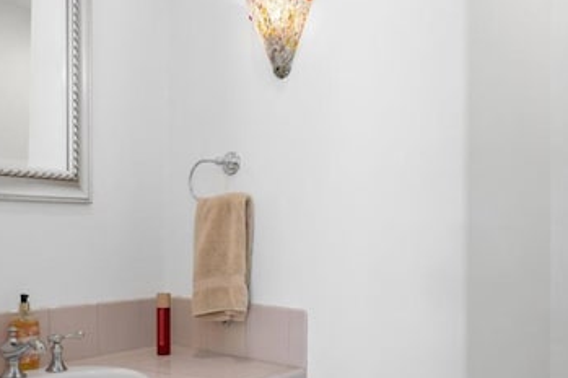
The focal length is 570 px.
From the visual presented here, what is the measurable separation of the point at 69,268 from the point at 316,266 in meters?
0.69

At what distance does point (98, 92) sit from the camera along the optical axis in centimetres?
169

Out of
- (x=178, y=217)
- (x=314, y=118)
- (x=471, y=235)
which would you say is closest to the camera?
(x=471, y=235)

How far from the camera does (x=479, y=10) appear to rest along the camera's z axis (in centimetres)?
139

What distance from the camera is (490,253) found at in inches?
55.1

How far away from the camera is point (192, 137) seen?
5.94ft

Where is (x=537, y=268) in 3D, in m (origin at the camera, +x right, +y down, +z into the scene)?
(0.74, 0.24, 1.73)

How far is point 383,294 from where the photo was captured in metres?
1.37

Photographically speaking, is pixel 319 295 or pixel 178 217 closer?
pixel 319 295

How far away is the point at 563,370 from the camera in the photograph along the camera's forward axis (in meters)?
1.79

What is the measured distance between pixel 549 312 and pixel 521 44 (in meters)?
0.81

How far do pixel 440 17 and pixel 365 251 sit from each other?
557mm

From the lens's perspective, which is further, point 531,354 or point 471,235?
point 531,354

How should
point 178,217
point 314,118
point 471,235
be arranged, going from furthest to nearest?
point 178,217, point 314,118, point 471,235

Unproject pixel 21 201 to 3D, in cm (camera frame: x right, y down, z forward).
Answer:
(-69, 3, 145)

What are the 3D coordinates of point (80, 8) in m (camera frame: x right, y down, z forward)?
(-0.58, -0.51, 1.64)

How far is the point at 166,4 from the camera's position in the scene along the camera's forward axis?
1.92m

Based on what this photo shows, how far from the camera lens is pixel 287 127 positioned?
158 cm

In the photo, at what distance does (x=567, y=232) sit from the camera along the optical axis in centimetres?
181

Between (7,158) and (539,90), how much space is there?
1.53 meters

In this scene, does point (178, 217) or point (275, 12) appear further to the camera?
point (178, 217)

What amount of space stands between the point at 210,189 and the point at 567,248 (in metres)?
1.11

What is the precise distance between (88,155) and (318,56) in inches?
27.7
